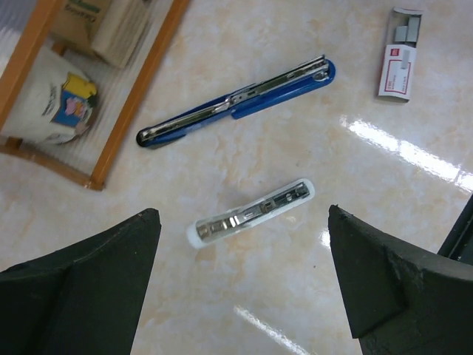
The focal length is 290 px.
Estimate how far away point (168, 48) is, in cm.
44.7
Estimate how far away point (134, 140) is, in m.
0.44
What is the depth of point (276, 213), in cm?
37.5
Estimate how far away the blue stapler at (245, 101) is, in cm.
40.1
